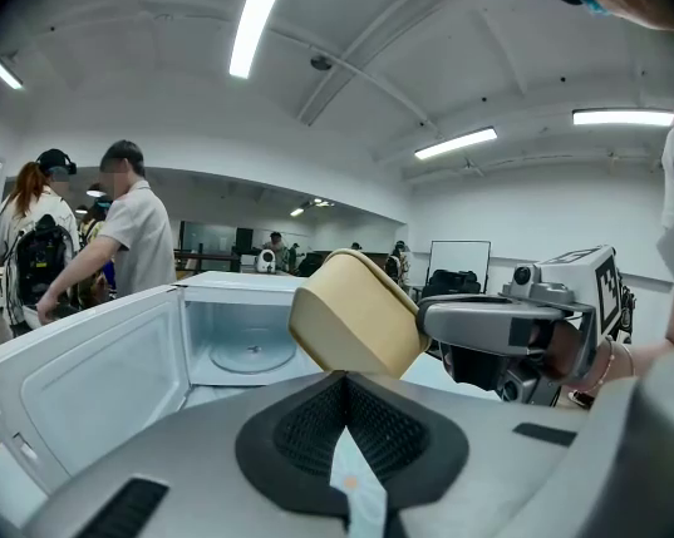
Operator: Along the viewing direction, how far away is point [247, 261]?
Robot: 3.81m.
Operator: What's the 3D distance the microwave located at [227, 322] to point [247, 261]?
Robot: 3.57m.
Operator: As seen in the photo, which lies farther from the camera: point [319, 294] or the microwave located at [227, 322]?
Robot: The microwave located at [227, 322].
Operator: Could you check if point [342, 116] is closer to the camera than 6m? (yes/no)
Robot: Yes.
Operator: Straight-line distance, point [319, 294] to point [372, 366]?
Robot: 0.06m.
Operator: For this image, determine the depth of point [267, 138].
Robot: 2.60m.
